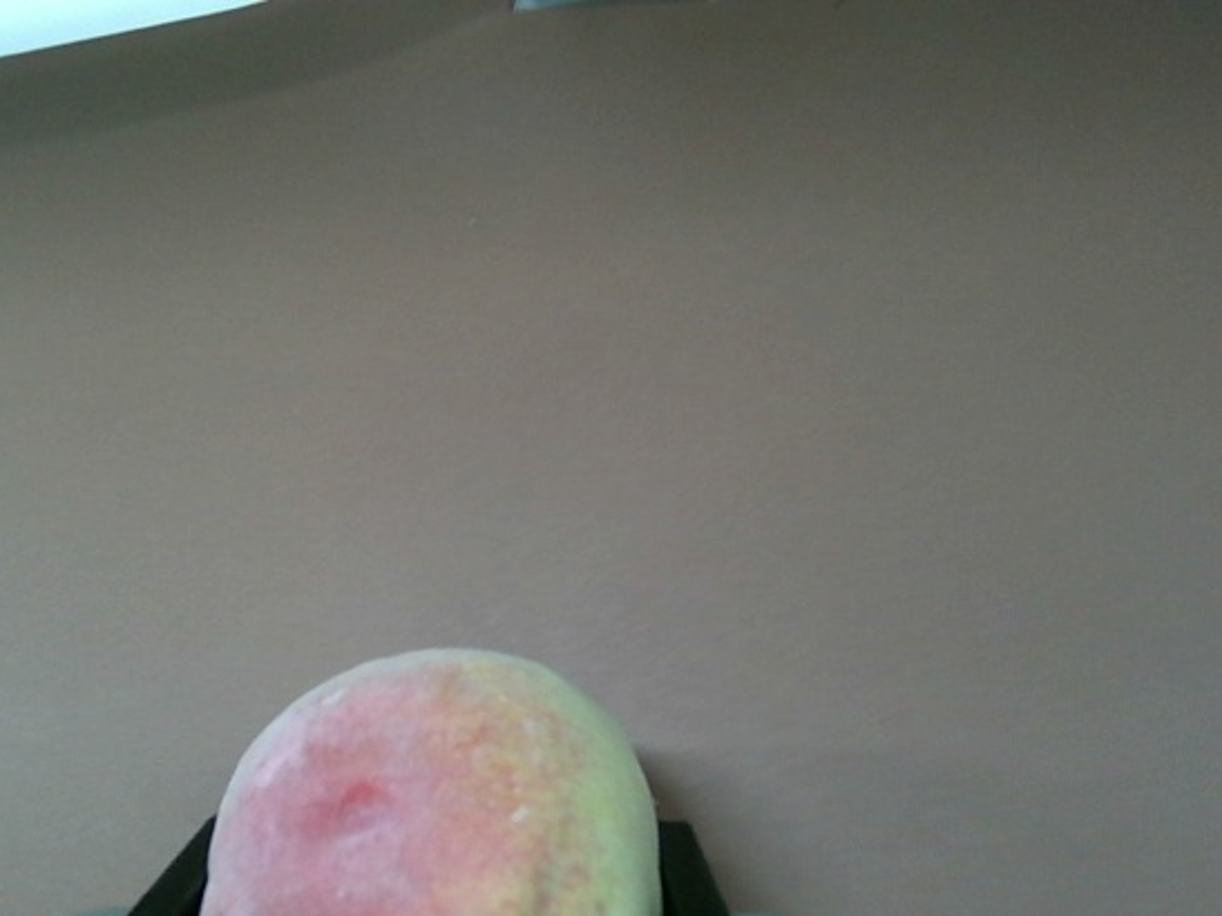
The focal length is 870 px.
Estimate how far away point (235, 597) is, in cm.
24.0
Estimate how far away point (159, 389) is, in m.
0.28
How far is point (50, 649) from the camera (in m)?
0.25
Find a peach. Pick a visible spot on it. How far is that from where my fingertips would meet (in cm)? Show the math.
Where the fingertips would meet: at (455, 854), depth ≈ 16.4 cm
Peach: at (434, 888), depth ≈ 11.2 cm
Ahead = object depth - fingertip depth = 11.2 - 16.4 = -5.2 cm
Right of the fingertips ≈ 0.1 cm
Down from the fingertips ≈ -1.4 cm
Distance = sqrt(ahead^2 + right^2 + down^2) = sqrt((-5.2)^2 + 0.1^2 + (-1.4)^2) = 5.4 cm
